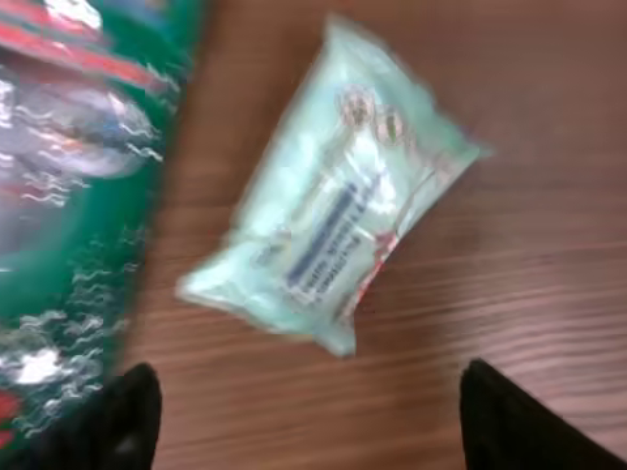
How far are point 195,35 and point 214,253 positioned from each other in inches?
3.67

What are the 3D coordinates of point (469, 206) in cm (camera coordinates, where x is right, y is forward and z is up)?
(8.0, 21.8, 1.4)

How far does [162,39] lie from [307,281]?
11.4cm

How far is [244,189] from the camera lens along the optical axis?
0.192 meters

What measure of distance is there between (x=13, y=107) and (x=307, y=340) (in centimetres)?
16.1

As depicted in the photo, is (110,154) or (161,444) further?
(161,444)

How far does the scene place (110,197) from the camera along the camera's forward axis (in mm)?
177

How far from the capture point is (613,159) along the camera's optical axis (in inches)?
9.02

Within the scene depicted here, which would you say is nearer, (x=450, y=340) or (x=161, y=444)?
(x=161, y=444)

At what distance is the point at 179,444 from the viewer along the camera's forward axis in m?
0.215

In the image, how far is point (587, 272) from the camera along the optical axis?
0.244 metres

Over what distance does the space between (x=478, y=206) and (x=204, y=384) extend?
6.53 inches

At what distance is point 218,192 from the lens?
7.48 inches

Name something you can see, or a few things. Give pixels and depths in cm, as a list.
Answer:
- pale mint packet [332,196]: 17.0 cm

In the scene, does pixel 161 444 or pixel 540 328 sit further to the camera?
pixel 540 328

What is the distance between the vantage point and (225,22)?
0.174 meters

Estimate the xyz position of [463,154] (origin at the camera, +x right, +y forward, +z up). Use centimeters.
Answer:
(6.9, 19.4, 3.7)

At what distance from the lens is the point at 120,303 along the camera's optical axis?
19.0cm
